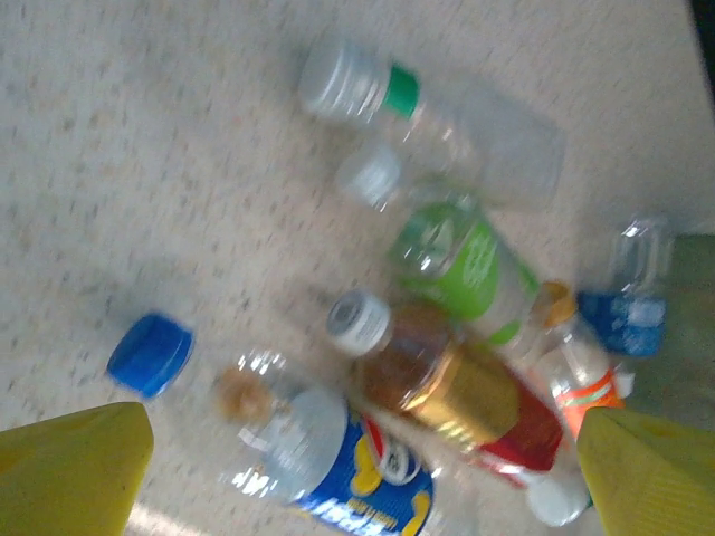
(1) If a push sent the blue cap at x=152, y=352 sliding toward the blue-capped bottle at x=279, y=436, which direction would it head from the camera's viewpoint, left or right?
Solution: right
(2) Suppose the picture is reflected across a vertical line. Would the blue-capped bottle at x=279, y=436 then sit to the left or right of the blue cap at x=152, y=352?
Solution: left
